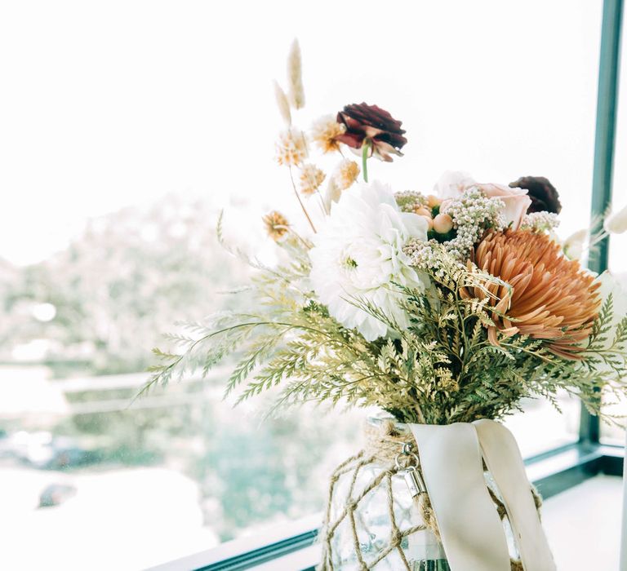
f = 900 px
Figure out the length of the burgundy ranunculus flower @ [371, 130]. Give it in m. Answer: The real-world length of the burgundy ranunculus flower @ [371, 130] comes to approximately 0.052 meters.
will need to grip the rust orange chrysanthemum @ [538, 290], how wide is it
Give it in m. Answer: The true width of the rust orange chrysanthemum @ [538, 290] is 0.093 meters.
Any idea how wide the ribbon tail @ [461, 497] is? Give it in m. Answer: The width across the ribbon tail @ [461, 497] works out to 0.037 meters.
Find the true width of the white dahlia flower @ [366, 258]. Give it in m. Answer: For the white dahlia flower @ [366, 258], the width is 0.101 meters.
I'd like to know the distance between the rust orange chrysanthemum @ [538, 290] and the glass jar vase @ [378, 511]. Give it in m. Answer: A string stretched from the rust orange chrysanthemum @ [538, 290] to the glass jar vase @ [378, 511] would measure 0.197 meters.
